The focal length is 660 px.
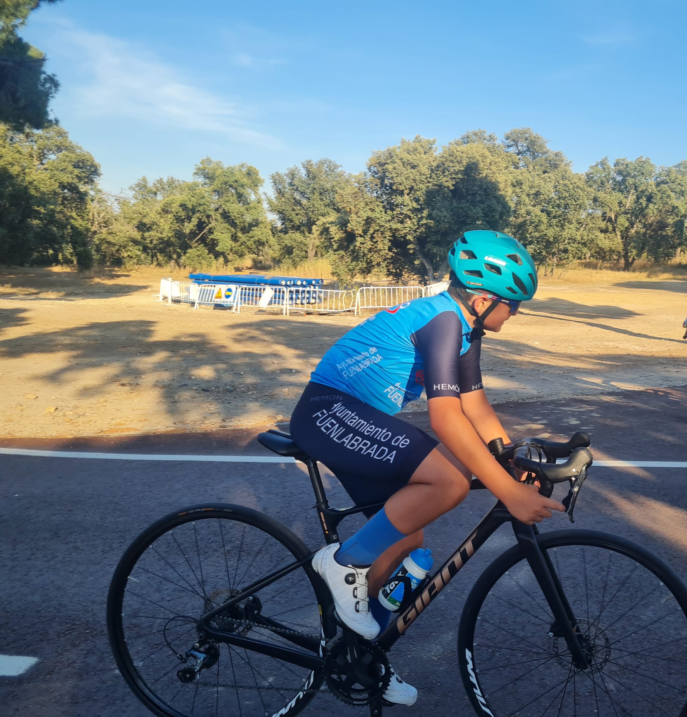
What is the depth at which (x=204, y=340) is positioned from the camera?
14.7 meters

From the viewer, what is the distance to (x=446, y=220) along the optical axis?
89.4 ft

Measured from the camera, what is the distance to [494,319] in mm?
2451

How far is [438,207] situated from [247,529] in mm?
26358

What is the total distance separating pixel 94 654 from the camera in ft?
9.98

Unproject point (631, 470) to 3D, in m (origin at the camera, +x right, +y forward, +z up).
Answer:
(2.45, 5.63, -0.95)

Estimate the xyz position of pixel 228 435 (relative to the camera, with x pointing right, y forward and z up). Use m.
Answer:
(-1.21, 6.95, -0.81)

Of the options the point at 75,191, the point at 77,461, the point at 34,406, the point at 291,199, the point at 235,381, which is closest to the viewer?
the point at 77,461

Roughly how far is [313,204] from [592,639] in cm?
6138

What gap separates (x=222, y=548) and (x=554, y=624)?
1.28 meters

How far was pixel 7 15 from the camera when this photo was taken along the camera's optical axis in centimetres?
1570

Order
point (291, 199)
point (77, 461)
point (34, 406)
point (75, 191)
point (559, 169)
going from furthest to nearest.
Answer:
point (291, 199) → point (559, 169) → point (75, 191) → point (34, 406) → point (77, 461)

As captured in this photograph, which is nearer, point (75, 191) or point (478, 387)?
point (478, 387)

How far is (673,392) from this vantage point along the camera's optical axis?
9.14 metres

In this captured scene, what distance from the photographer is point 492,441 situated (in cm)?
240

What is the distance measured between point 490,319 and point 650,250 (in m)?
58.6

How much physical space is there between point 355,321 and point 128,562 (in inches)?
766

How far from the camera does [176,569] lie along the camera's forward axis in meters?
2.93

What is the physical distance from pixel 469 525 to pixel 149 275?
45565 millimetres

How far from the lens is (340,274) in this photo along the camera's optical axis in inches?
1155

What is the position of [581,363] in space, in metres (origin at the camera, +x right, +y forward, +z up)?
(4.39, 12.17, -0.09)

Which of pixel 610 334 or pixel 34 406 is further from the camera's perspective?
pixel 610 334

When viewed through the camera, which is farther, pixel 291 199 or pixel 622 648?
pixel 291 199
